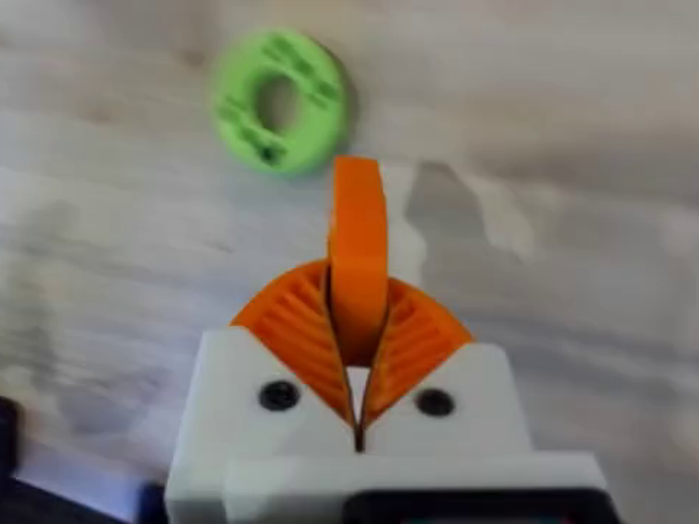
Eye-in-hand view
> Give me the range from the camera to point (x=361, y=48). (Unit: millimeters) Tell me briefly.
Relative to the camera, point (x=361, y=48) sits at a depth of 346 mm.
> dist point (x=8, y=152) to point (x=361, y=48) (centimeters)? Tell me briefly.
The actual distance between point (x=8, y=152) and point (x=361, y=48) is close to 30 cm.
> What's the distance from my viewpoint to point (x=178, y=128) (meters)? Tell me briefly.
Looking through the camera, point (x=178, y=128) is about 0.38 m away.
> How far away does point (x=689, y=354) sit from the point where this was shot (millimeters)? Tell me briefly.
The distance from the camera to point (x=689, y=354) is 320 mm.
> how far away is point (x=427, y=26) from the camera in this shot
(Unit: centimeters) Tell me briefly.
The distance from the camera to point (x=427, y=26) is 33 cm.
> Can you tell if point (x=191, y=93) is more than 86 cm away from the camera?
no
